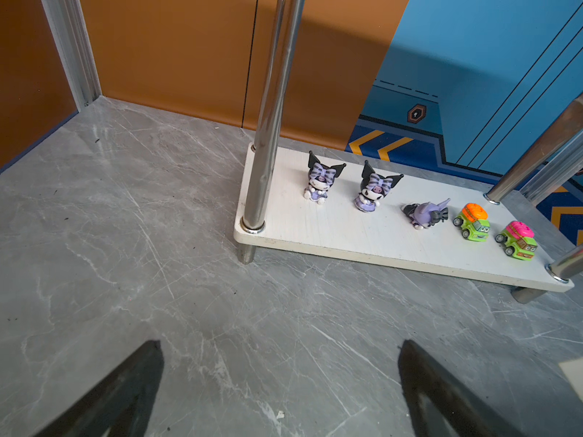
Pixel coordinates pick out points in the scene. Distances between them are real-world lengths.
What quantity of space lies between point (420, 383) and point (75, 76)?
701mm

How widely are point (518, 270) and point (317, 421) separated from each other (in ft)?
1.141

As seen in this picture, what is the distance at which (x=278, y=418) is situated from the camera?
0.760ft

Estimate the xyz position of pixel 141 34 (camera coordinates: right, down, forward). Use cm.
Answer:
(-29.8, -34.3, 46.7)

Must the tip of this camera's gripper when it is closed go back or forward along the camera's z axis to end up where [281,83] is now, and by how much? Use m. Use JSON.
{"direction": "forward", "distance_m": 0.081}

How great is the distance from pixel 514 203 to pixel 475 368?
54.1 cm

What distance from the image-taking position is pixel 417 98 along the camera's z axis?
583mm

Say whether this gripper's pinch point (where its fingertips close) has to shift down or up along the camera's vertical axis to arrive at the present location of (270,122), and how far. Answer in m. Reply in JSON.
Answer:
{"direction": "up", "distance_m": 0.122}

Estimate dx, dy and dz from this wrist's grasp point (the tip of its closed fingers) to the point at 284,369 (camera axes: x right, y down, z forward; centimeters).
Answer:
(-0.4, 10.0, 16.4)

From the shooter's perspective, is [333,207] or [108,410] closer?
[108,410]

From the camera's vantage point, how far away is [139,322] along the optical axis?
0.825 ft

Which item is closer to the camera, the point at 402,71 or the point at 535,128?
the point at 402,71

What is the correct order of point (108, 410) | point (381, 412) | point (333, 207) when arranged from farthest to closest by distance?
point (333, 207), point (381, 412), point (108, 410)

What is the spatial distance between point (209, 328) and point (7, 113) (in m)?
0.447

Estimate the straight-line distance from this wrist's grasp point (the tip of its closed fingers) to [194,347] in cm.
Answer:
19.7

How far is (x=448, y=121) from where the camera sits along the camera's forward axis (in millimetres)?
627

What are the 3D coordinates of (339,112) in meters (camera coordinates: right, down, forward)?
(0.116, -0.242, 0.597)

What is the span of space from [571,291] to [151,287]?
2.340ft

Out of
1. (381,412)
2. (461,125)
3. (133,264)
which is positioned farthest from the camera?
(461,125)

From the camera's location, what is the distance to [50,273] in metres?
0.257

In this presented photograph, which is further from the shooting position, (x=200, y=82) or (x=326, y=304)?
(x=200, y=82)

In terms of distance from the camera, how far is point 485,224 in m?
0.371

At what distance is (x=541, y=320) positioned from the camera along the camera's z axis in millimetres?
408

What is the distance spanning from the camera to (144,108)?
1.703 feet

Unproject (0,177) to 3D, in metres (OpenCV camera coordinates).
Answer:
(-0.398, -0.052, 0.317)

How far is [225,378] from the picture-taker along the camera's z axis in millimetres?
241

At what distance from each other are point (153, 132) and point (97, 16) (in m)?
0.226
